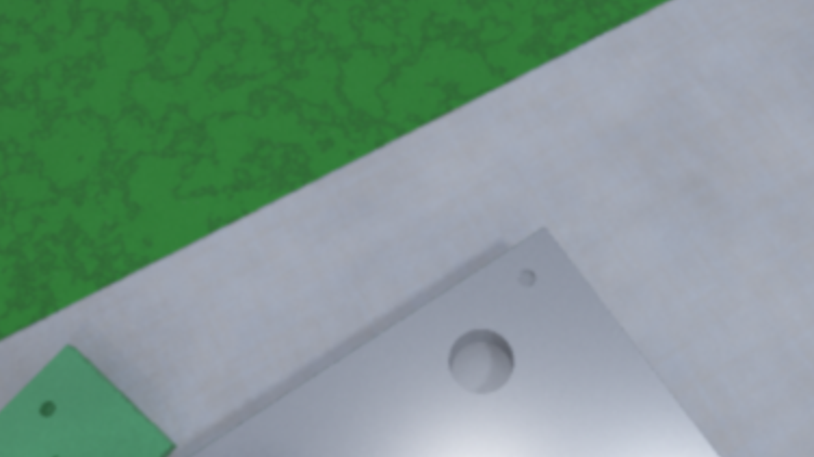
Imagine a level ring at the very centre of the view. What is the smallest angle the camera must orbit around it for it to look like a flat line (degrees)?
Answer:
68°
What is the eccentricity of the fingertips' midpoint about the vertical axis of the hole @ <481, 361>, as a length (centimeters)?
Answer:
6.3 cm
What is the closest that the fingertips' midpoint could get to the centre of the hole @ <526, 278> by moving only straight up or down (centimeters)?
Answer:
10.2 cm
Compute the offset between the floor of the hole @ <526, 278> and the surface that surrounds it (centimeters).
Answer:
0.4 cm
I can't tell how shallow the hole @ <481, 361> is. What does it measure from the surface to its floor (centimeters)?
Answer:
2.6 cm
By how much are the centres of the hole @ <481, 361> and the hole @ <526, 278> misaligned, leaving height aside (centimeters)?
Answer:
4.0 cm
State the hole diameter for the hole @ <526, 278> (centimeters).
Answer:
0.8 cm
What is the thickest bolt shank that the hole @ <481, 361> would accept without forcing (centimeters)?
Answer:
2.7 cm
